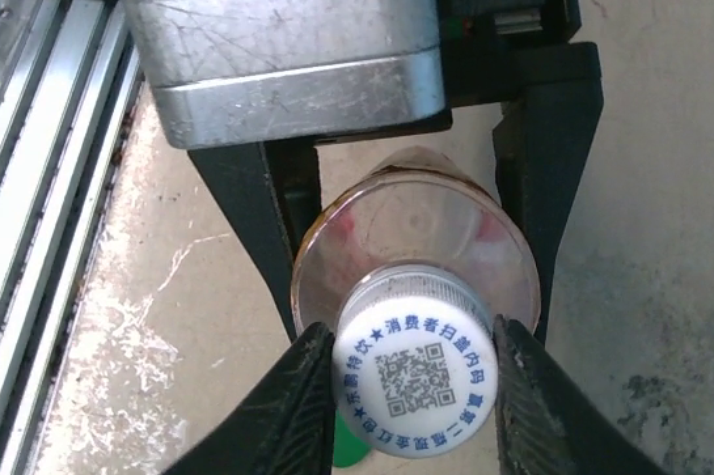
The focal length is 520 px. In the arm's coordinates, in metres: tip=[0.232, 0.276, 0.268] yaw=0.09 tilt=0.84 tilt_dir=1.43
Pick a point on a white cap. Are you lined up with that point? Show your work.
White cap: at (414, 361)
Where the gripper would land if it went straight down: (415, 347)
Offset right in the picture ~ -0.002 m
Offset up in the picture ~ -0.002 m
Picture right, in the arm's axes = (cos(yaw), sin(yaw)) = (cos(0.09), sin(0.09)) = (0.996, 0.090)
Picture up, in the arm's axes = (-sin(yaw), cos(yaw)) = (-0.090, 0.996)
Move = offset right * picture right + offset up * picture up = -0.002 * (0.996, 0.090) + (-0.002) * (-0.090, 0.996) = (-0.002, -0.002) m
Target = tip + move = (0.232, 0.276) + (-0.002, -0.002) = (0.230, 0.274) m
Distance to move = sqrt((-0.002)**2 + (-0.002)**2) = 0.003 m
Lined up (within 0.02 m)? 0.003 < 0.02, so yes
